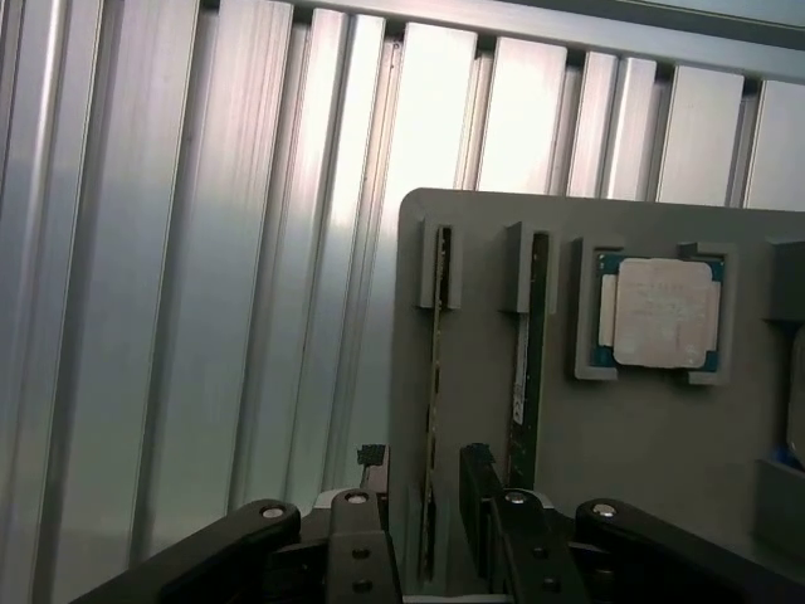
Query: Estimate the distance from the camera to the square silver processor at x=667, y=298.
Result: 19.5 cm
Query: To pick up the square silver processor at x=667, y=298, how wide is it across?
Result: 4.2 cm
